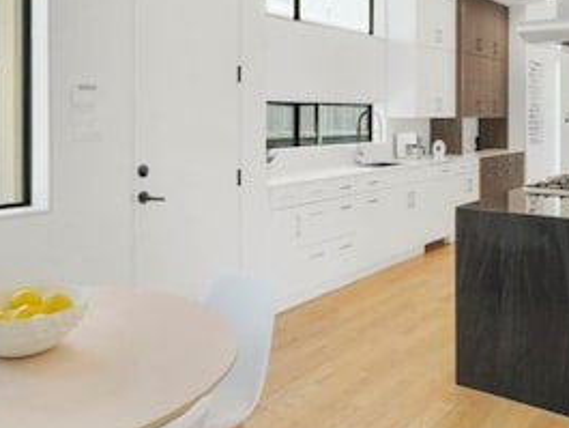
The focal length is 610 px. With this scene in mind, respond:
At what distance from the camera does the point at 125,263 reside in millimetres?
2982

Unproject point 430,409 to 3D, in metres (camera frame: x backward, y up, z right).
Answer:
(-2.81, -0.84, 0.64)

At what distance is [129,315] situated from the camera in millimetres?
1789

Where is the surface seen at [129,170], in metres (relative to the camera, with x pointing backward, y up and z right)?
(-2.93, 0.22, -0.75)

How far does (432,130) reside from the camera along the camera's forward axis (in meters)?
6.50

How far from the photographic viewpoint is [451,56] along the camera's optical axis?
6236mm

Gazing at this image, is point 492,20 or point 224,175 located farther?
point 492,20

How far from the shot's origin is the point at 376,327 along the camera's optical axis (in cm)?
389

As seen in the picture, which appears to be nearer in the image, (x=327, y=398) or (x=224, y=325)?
(x=224, y=325)

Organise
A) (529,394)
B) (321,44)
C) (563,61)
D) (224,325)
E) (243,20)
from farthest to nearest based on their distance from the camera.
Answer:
(563,61)
(321,44)
(243,20)
(529,394)
(224,325)

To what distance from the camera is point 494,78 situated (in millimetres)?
7000

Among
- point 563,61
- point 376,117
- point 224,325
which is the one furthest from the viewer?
point 563,61

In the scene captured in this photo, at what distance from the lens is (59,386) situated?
4.38 feet

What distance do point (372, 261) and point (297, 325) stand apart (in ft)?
4.33

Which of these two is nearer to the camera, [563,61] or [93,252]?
[93,252]

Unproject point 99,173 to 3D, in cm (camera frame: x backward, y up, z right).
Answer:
(-282, 20, -86)

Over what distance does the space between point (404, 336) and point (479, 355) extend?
80cm

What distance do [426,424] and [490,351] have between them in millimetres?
496

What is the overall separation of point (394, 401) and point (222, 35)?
2.08 m

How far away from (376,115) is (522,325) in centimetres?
343

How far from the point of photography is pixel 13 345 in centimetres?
142

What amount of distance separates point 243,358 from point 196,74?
1752 millimetres

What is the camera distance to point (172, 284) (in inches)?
128
